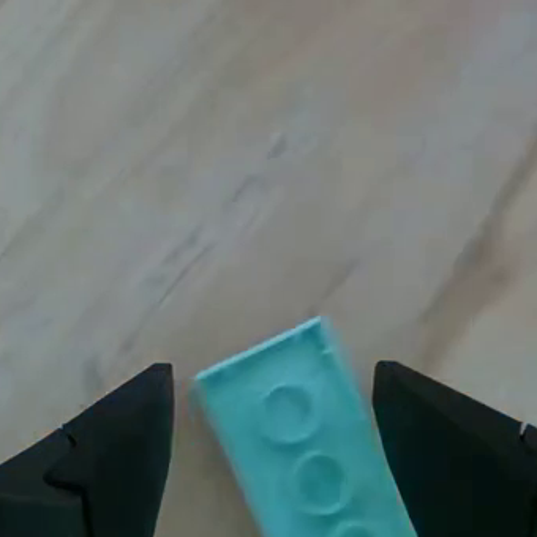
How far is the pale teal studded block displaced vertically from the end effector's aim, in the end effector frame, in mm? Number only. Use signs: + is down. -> 11
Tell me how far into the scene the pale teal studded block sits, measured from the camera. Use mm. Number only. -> 116
